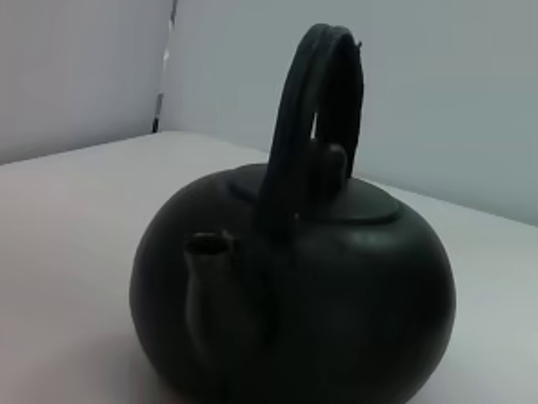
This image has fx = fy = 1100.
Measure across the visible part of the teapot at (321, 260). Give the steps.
True span ≈ 11.9 cm
Edge pixels: (216, 173), (441, 360)
Span in the image = √((441 - 216)² + (360 - 173)²) = 293 px
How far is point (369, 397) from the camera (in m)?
0.42
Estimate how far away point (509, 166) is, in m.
0.86
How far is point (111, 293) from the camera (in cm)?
54.2
